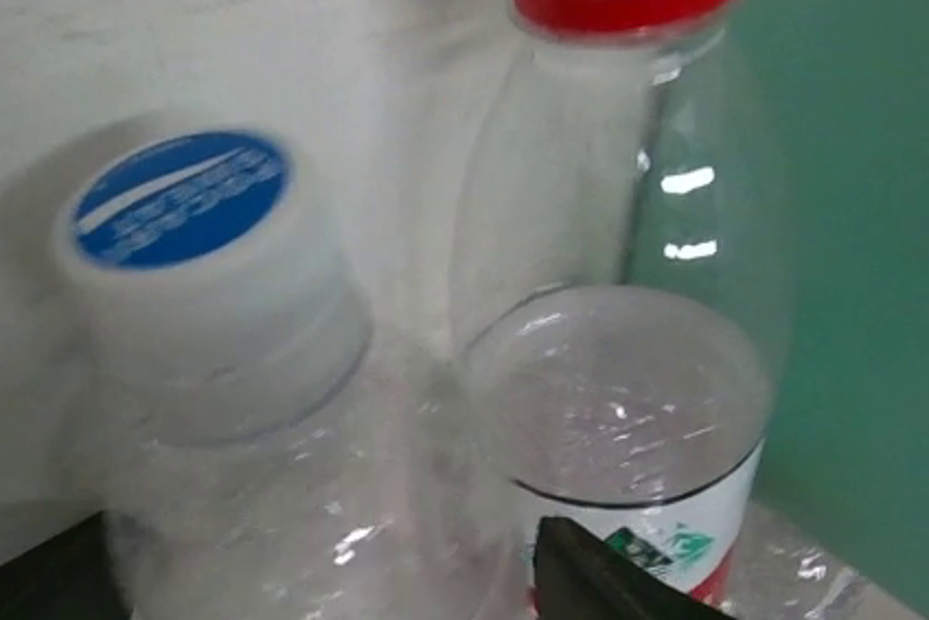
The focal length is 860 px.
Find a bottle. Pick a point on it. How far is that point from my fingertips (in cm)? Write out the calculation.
Where the fingertips would meet: at (329, 532), depth ≈ 14.9 cm
Bottle: at (632, 428), depth ≈ 16.6 cm
Forward = object depth − fingertip depth = 16.6 − 14.9 = 1.7 cm
Right of the fingertips ≈ 5.8 cm
Down from the fingertips ≈ -1.8 cm
Straight-line distance = √(forward² + right² + down²) = √(1.7² + 5.8² + (-1.8)²) = 6.3 cm
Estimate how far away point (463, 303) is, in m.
0.184
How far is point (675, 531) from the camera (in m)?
0.172
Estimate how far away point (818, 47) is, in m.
0.162
